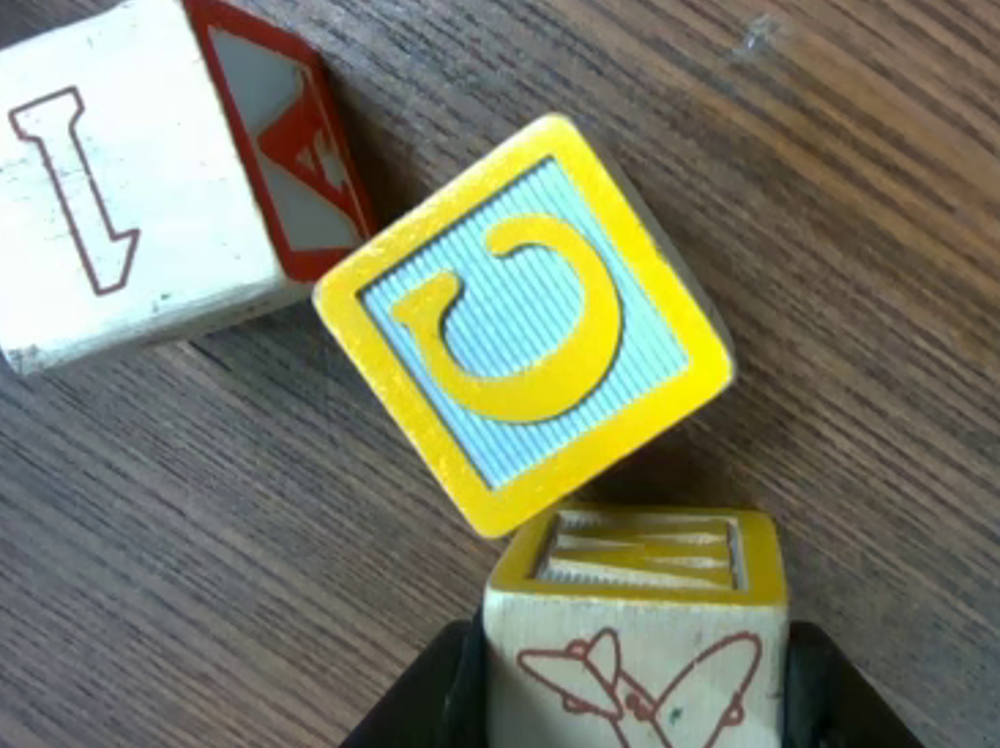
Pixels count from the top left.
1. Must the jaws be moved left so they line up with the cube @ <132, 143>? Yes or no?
yes
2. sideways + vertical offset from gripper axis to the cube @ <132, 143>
4.6 cm left, 5.4 cm up
